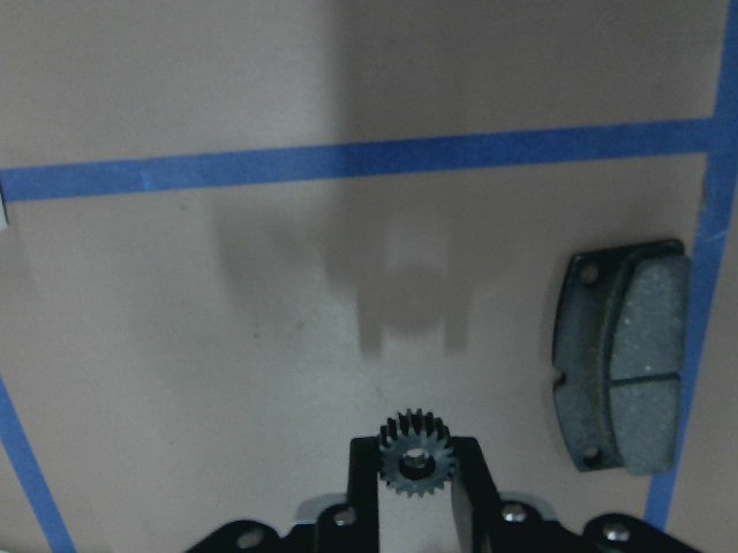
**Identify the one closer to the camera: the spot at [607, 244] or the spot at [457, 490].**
the spot at [457, 490]

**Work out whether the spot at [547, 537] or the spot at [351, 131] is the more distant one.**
the spot at [351, 131]

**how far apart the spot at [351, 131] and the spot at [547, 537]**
11.2 cm

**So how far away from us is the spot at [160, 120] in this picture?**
15.1 cm

